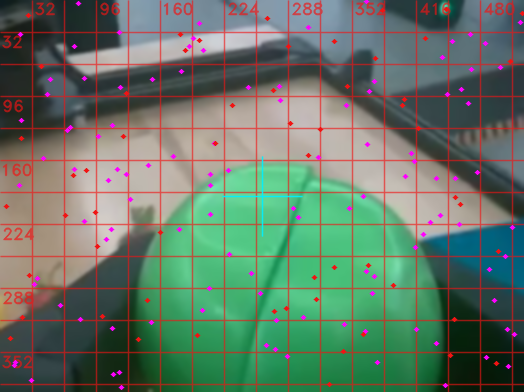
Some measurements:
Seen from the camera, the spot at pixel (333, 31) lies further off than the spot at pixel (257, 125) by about 106.4 in.
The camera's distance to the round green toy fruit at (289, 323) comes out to 2.7 in.
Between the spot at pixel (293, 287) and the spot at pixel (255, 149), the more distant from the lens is the spot at pixel (255, 149).
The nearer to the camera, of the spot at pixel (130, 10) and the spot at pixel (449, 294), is the spot at pixel (449, 294).
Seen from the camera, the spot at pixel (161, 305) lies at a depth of 2.9 in.
